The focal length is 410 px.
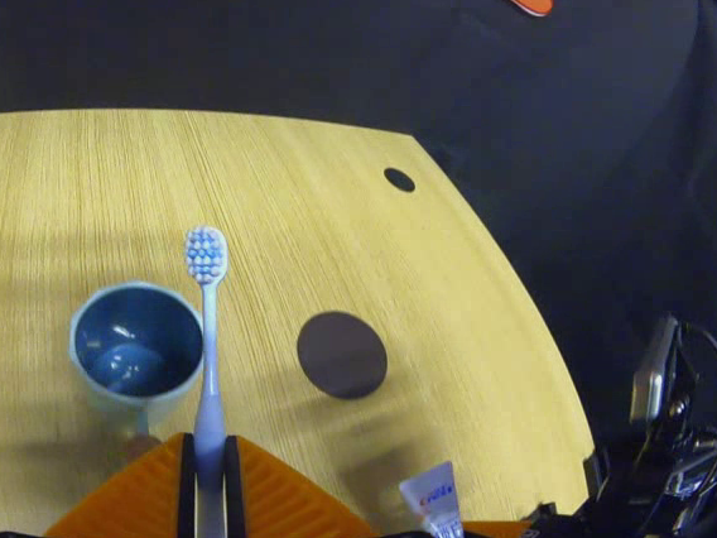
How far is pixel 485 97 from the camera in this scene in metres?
0.633

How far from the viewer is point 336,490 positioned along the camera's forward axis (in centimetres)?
29.0

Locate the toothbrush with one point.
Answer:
[208, 361]

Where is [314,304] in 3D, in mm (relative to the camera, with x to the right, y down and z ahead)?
(-42, 40, 394)

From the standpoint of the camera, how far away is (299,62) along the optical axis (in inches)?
19.43

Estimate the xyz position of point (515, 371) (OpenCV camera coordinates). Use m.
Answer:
(0.222, 0.148, 0.503)

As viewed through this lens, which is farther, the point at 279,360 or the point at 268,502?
the point at 279,360

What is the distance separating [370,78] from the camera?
21.45 inches

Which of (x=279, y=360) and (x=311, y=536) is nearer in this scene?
(x=311, y=536)

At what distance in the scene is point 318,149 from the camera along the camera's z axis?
0.579 meters

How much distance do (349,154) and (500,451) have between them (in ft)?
1.670

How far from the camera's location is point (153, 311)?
23.5 cm

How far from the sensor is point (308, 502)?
0.099 m

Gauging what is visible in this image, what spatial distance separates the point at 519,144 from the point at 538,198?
0.392 feet

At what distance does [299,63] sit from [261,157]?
6.62 inches

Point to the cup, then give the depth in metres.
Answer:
(136, 351), 0.257 metres

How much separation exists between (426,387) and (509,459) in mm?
159

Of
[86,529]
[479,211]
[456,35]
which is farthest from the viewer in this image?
[479,211]

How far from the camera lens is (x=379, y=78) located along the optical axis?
54.6 cm
